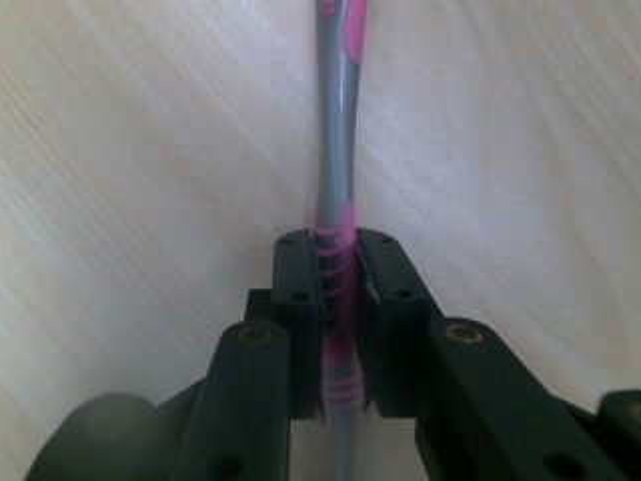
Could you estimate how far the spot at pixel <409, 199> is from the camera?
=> 4.4 in
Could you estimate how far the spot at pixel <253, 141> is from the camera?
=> 4.3 in
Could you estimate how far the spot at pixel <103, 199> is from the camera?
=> 4.2 in
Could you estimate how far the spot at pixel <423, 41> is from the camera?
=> 4.2 in
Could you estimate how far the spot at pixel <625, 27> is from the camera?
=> 4.3 in
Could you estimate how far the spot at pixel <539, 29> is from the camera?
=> 4.3 in
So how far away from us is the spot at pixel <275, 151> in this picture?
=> 4.3 in
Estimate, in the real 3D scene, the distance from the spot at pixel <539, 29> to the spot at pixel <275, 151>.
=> 2.8 in
